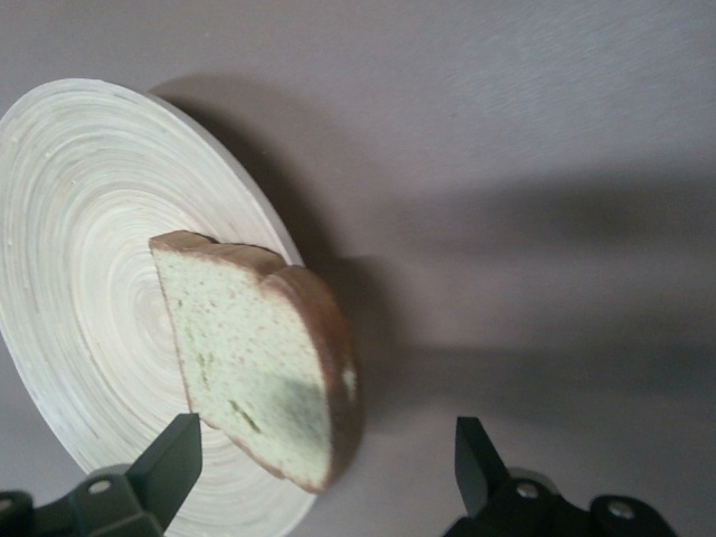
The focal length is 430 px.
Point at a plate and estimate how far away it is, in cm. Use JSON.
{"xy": [107, 168], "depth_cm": 25.9}
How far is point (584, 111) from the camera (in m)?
0.160
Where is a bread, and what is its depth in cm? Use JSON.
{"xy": [262, 335], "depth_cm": 18.4}
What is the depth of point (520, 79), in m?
0.167
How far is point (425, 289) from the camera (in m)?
0.209
